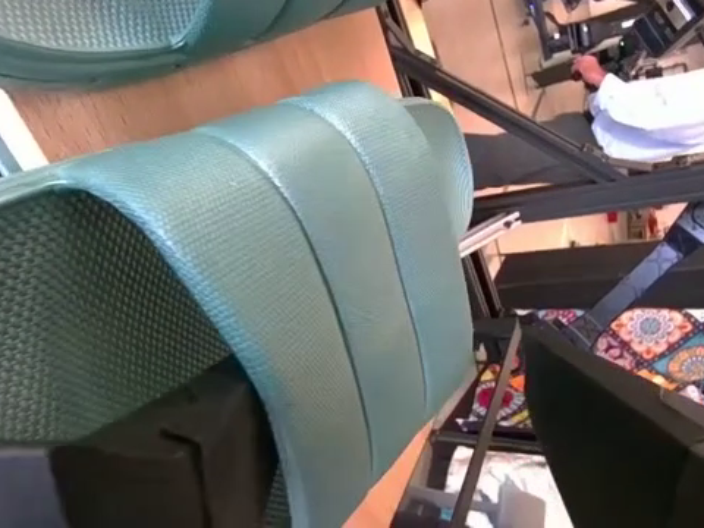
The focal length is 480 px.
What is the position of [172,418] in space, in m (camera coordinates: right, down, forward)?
(-0.024, 0.021, 0.065)

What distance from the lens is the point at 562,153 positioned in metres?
0.526

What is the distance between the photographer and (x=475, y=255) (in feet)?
2.382

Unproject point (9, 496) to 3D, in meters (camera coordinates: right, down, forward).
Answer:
(-0.025, 0.017, 0.035)

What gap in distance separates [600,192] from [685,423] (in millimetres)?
536

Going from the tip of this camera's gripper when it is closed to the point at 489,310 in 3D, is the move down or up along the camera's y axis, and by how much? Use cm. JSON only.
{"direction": "down", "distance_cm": 5.5}

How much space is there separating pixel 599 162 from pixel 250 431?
0.546 meters

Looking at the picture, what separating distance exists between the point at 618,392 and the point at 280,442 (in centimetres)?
5.6

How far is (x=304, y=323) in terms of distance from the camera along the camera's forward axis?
0.087m

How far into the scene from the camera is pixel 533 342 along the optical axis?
0.328ft

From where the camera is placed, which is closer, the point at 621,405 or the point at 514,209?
the point at 621,405

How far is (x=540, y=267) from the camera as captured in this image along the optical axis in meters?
3.175

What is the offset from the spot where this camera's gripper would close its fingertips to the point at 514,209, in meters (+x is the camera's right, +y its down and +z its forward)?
(0.194, -0.091, 0.495)

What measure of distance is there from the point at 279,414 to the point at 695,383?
2.961 metres

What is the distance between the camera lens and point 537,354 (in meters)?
0.095

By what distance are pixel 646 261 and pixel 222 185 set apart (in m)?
0.696

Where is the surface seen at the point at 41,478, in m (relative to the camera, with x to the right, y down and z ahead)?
(-0.023, 0.016, 0.036)

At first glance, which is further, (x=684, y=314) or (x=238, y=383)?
(x=684, y=314)

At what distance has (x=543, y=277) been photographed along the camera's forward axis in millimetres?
3052

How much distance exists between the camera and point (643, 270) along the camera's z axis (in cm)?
63.4

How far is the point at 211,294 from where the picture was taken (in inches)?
3.00

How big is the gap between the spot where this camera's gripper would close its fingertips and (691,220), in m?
0.625

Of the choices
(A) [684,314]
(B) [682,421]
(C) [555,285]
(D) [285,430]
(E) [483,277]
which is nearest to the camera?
(B) [682,421]

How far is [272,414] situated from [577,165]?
1.765 ft

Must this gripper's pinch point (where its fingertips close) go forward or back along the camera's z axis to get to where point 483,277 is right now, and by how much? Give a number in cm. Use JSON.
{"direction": "forward", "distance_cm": 63.9}

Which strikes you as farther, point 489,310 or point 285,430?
point 489,310

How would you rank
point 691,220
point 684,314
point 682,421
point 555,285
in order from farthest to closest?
point 555,285 > point 684,314 > point 691,220 > point 682,421
